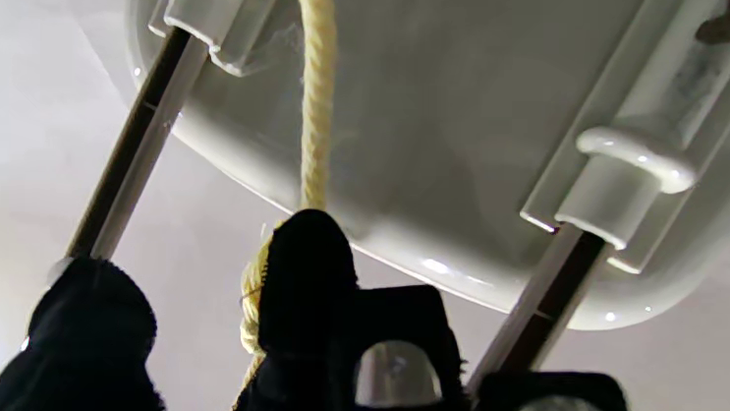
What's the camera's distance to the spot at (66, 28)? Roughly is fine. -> 41 centimeters.
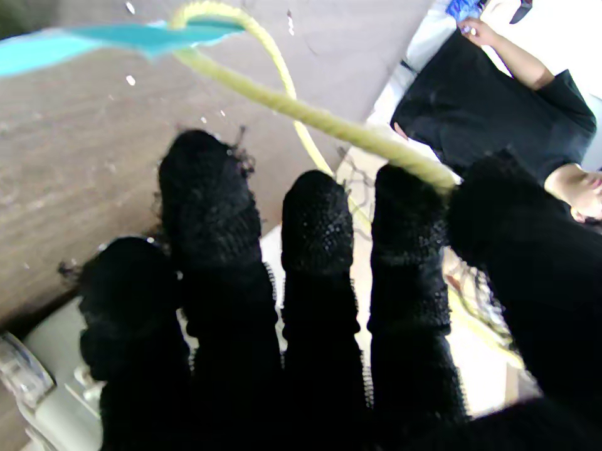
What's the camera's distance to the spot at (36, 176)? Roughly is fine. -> 19 centimeters.
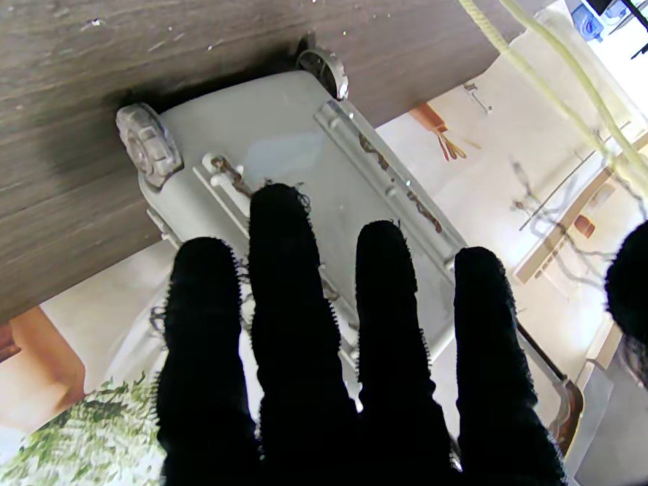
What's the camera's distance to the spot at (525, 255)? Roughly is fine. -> 66 centimeters.
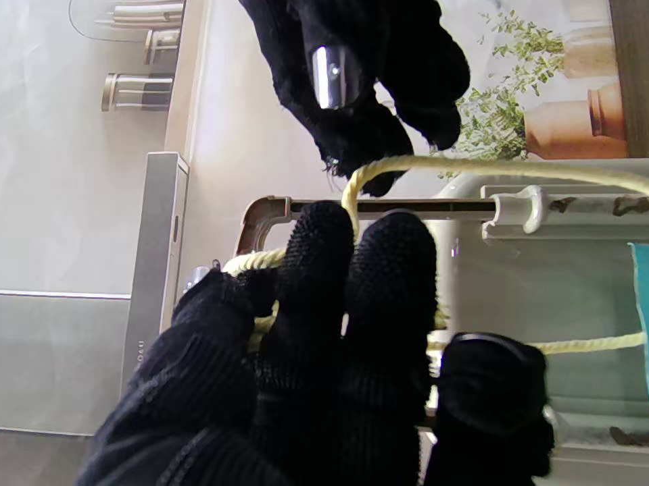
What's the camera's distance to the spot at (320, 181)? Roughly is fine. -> 48 centimeters.
